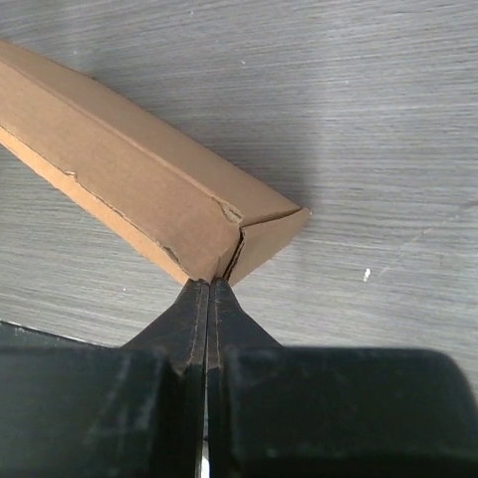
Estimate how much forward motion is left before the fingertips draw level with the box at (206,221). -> That'd be 1.2 cm.
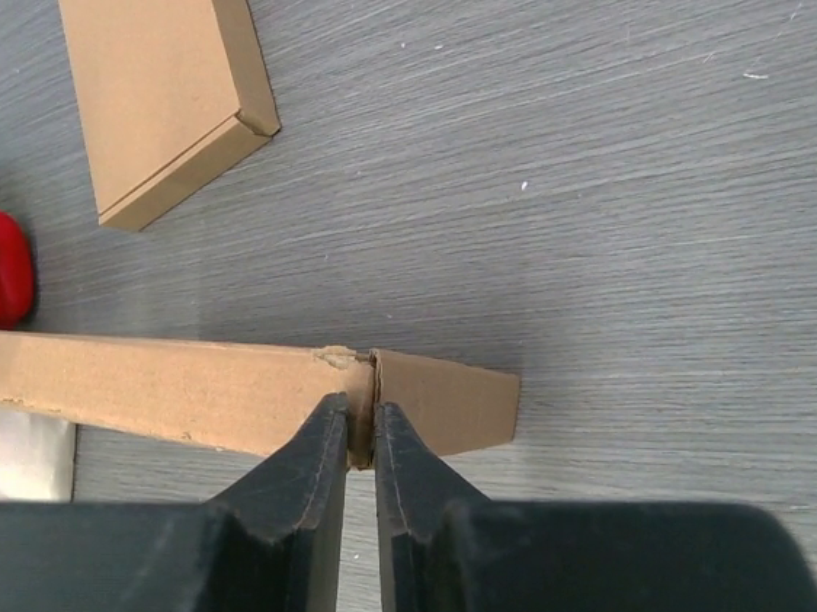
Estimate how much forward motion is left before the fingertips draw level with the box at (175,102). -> That'd be 24.7 cm.
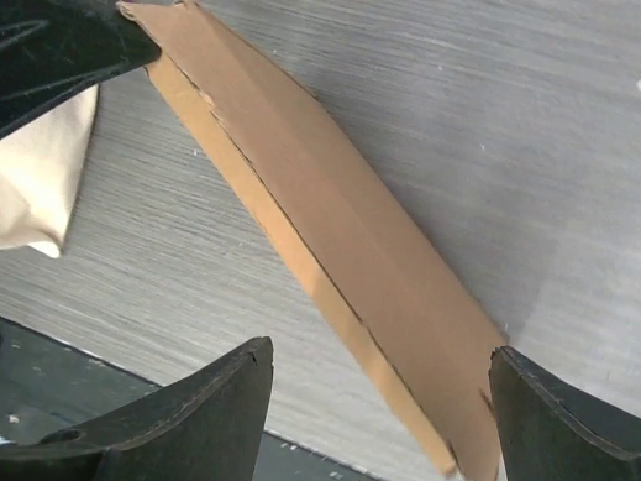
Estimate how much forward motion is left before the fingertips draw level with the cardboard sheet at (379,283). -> That'd be 3.0 cm.
